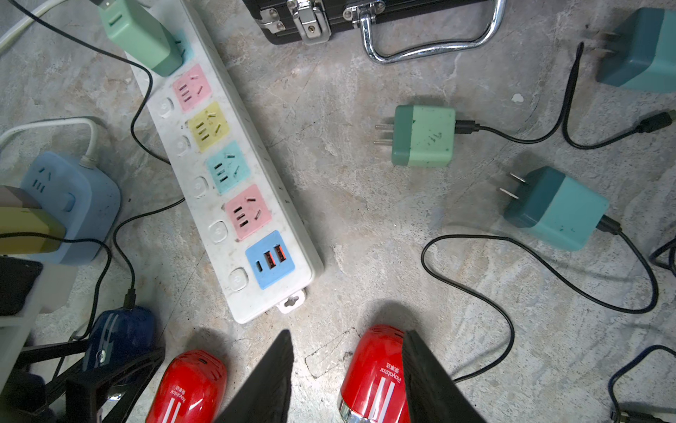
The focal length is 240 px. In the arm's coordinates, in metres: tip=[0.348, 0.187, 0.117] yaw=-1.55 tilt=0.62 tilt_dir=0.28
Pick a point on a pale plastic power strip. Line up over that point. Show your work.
Pale plastic power strip: at (252, 300)
Where the gripper would land: (368, 290)
Offset right in the image ≈ -0.091 m
Offset up in the image ≈ -0.005 m
Image right, in the arm's axes = (cos(yaw), sin(yaw)) = (cos(-1.55), sin(-1.55)) = (0.021, -1.000)
Image up, in the arm's axes = (-sin(yaw), cos(yaw)) = (1.000, 0.021)
Move = offset right × image right + offset up × image up = -0.091 × (0.021, -1.000) + (-0.005) × (1.000, 0.021) = (-0.007, 0.091) m
Target = tip + move = (0.348, 0.187) + (-0.007, 0.091) = (0.341, 0.278) m
Length of the move = √((-0.007)² + 0.091²) = 0.091 m
Lined up before the move (within 0.02 m)? 0.091 ≥ 0.02, so no
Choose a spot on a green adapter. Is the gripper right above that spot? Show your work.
Green adapter: at (555, 207)
Where the gripper would land: (368, 290)
Offset right in the image ≈ 0.130 m
Offset up in the image ≈ 0.060 m
Image right, in the arm's axes = (cos(yaw), sin(yaw)) = (cos(-1.55), sin(-1.55)) = (0.021, -1.000)
Image up, in the arm's axes = (-sin(yaw), cos(yaw)) = (1.000, 0.021)
Move = offset right × image right + offset up × image up = 0.130 × (0.021, -1.000) + 0.060 × (1.000, 0.021) = (0.063, -0.129) m
Target = tip + move = (0.348, 0.187) + (0.063, -0.129) = (0.411, 0.058) m
Length of the move = √(0.063² + (-0.129)²) = 0.144 m
Lined up (within 0.02 m)? 0.144 ≥ 0.02, so no
